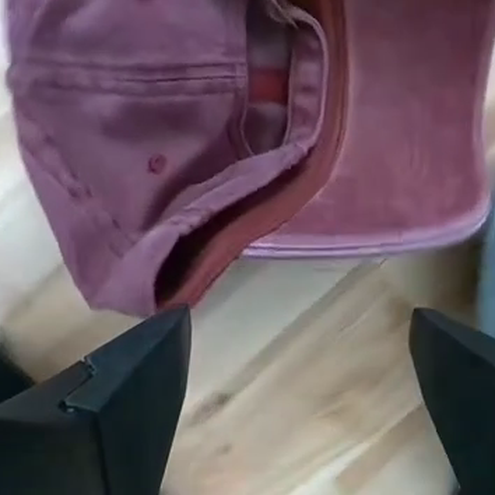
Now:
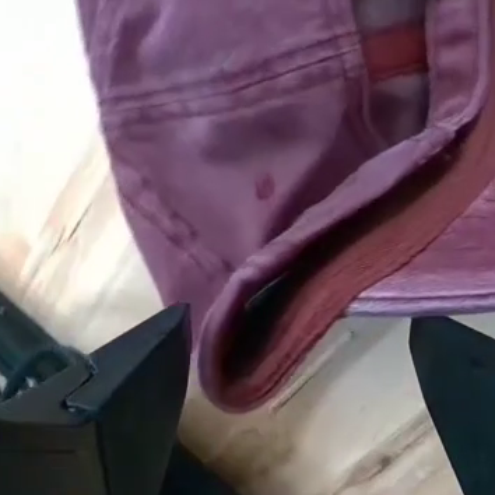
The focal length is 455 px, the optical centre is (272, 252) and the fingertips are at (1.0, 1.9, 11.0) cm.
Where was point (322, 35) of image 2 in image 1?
[225, 60]
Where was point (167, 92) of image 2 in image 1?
[81, 68]
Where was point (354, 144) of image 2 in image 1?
[229, 144]
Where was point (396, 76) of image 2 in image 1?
[266, 102]
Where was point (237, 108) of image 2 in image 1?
[146, 95]
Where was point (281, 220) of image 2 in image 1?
[168, 191]
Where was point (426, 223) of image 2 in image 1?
[287, 206]
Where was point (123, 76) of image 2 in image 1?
[41, 41]
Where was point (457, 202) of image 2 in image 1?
[305, 195]
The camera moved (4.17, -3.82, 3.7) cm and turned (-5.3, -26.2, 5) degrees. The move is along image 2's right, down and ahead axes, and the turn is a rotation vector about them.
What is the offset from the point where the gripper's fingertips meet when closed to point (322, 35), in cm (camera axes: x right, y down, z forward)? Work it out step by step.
In image 1: (225, 60)
Lens distortion: small
Corrected for the turn = (225, 60) rotated by (5.3, 26.2, -5) degrees = (422, -8)
Disparity in x = 422 - 322 = 100 px
Pixels from centre = 422 - 272 = 150 px
Depth = (focal length * move right - pixels from centre * move ahead) / disparity = (455 * 4.17 - 150 * 3.7) / 100 = (1897.35 - 555) / 100 = 1342.35 / 100 = 13.4 cm
Right of the camera = (x - centre x) * depth / focal length = (322 - 272) * 13.4 / 455 = 1.5 cm
Down from the camera = (y - centre y) * depth / focal length = (35 - 252) * 13.4 / 455 = -6.4 cm
From the fingertips = (right, down, depth) - fingertips = (1.5, -6.4, 13.4) - (1.0, 1.9, 11.0) = (0.5, -8.3, 2.4) cm
Would closing now pinch that exact spot? no
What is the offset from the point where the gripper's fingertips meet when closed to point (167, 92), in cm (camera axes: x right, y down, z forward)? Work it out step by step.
In image 1: (81, 68)
Lens distortion: small
Corrected for the turn = (81, 68) rotated by (5.3, 26.2, -5) degrees = (280, 43)
Disparity in x = 280 - 167 = 113 px
Pixels from centre = 280 - 272 = 8 px
Depth = (focal length * move right - pixels from centre * move ahead) / disparity = (455 * 4.17 - 8 * 3.7) / 113 = (1897.35 - 29.6) / 113 = 1867.75 / 113 = 16.5 cm
Right of the camera = (x - centre x) * depth / focal length = (167 - 272) * 16.5 / 455 = -3.8 cm
Down from the camera = (y - centre y) * depth / focal length = (92 - 252) * 16.5 / 455 = -5.8 cm
From the fingertips = (right, down, depth) - fingertips = (-3.8, -5.8, 16.5) - (1.0, 1.9, 11.0) = (-4.8, -7.7, 5.5) cm
Would closing now pinch that exact spot? no
